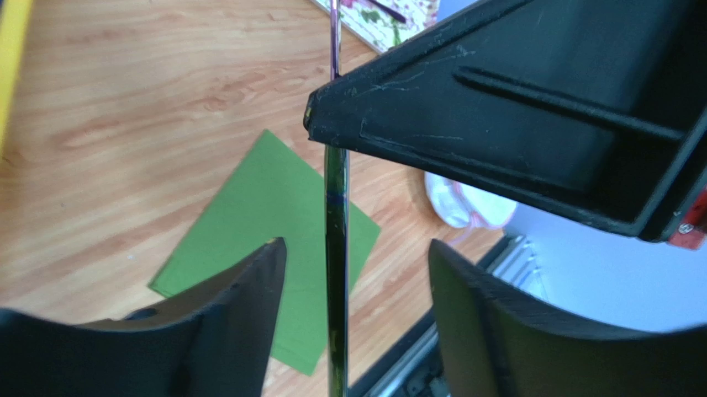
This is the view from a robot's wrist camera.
### closer one? the point at <631, 315> / the point at <510, 212>
the point at <510, 212>

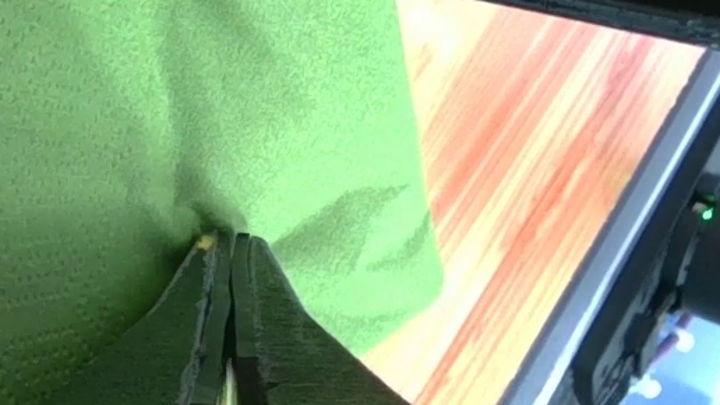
### closer one? the point at <244, 327> / the point at <694, 320>
the point at <244, 327>

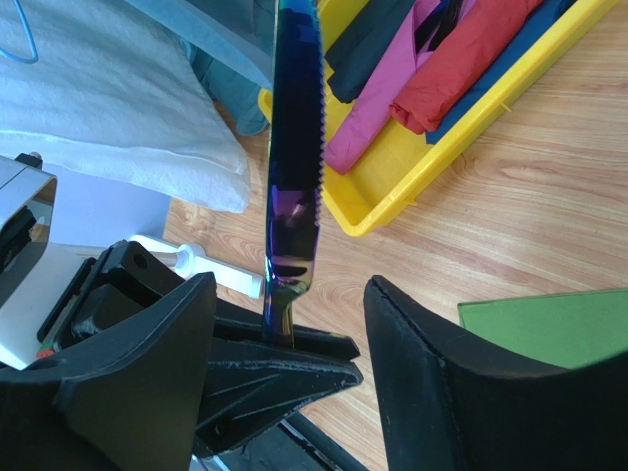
### closer one? the point at <184, 100> / the point at <265, 420>
the point at <265, 420>

